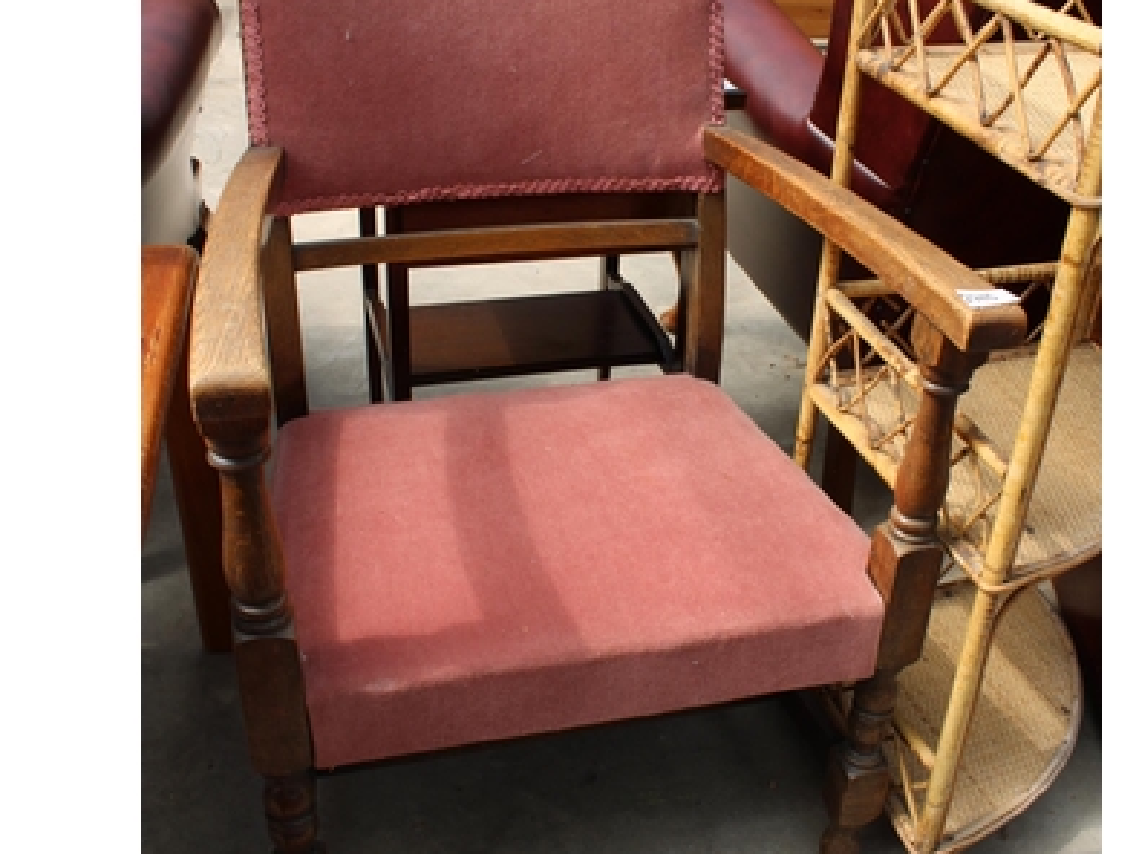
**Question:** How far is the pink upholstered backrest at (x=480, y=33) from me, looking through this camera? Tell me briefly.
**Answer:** Around 187 cm.

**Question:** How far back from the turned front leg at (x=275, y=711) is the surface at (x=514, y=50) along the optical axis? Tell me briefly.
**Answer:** by 33 cm

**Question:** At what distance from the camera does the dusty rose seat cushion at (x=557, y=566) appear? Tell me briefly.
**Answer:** It's about 166 cm away.

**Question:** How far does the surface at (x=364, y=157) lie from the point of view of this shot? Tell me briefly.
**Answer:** Somewhere near 186 cm.

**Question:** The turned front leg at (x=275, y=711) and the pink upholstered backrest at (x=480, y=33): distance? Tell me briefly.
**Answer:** 72 cm

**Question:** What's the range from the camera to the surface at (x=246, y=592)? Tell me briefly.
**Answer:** Somewhere near 151 cm.

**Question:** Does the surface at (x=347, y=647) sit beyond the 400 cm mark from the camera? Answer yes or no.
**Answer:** No

